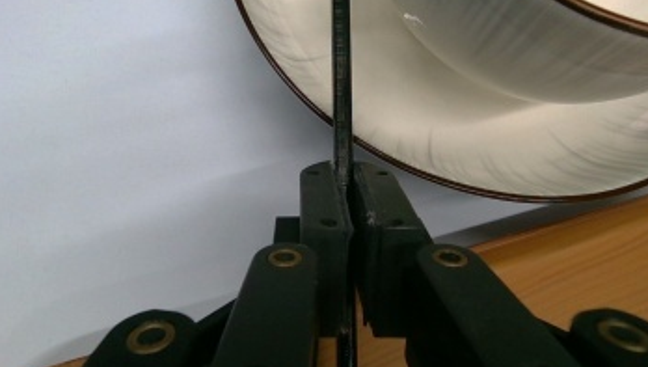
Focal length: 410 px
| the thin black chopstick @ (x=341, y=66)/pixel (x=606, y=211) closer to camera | thin black chopstick @ (x=341, y=66) |
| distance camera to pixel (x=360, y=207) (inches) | 3.5 |
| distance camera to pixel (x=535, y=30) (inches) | 3.3 |
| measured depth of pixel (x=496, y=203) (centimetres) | 14.2 |
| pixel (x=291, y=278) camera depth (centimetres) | 6.7 |
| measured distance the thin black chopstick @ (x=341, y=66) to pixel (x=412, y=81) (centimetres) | 5.6 |
